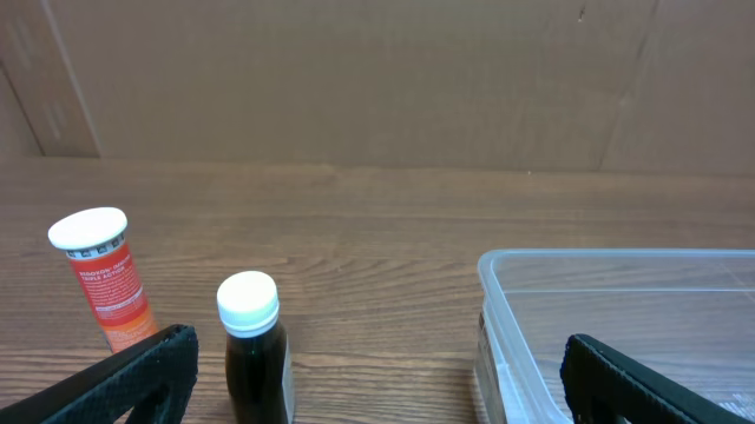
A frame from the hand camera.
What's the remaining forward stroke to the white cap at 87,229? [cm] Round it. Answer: 10
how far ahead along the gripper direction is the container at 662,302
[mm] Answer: 152
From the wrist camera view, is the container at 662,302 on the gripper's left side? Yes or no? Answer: no
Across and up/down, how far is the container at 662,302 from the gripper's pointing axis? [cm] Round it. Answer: right: 21, then down: 11
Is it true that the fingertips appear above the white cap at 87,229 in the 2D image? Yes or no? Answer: no
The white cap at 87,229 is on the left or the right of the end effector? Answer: left
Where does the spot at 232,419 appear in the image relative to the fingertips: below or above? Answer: below
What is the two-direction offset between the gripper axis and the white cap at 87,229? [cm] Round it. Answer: left: 15, then down: 2
